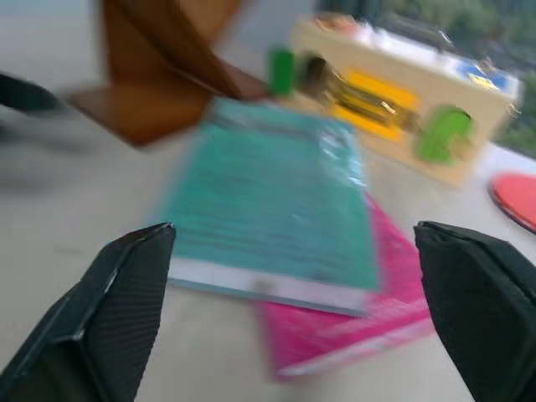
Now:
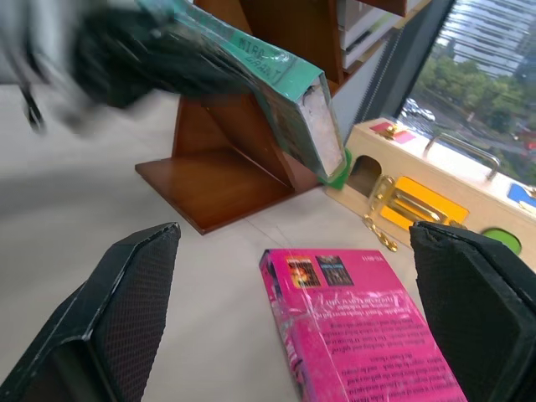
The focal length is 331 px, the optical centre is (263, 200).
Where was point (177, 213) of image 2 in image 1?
[114, 135]
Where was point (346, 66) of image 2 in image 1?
out of view
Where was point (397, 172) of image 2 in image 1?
[344, 65]
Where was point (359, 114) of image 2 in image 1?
hidden
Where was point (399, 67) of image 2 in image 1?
out of view
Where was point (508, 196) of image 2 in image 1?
[457, 72]
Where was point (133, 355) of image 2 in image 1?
on the gripper
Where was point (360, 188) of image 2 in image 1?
[310, 92]
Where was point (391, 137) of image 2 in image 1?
[335, 30]
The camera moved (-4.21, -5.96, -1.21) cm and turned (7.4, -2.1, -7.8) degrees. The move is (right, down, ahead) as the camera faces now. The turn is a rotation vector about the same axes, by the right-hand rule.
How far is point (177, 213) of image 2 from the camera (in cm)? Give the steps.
Match in image 1: (114, 135)
Lens distortion: small
With the camera's turn undone = (114, 135) rotated by (-7.4, 2.1, 7.8) degrees = (138, 161)
Shift in y = 161 - 213 = -52 px
Pixels from centre = 161 - 200 = -39 px
Depth = (focal length * move down - pixels from centre * move ahead) / shift = (331 * (-5.96) - (-39) * (-1.21)) / (-52) = (-1972.76 - 47.19) / (-52) = -2019.95 / (-52) = 38.8 cm
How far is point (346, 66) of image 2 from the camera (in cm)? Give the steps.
Match in image 1: out of view, so can't triangulate
Depth ~ 38.4 cm
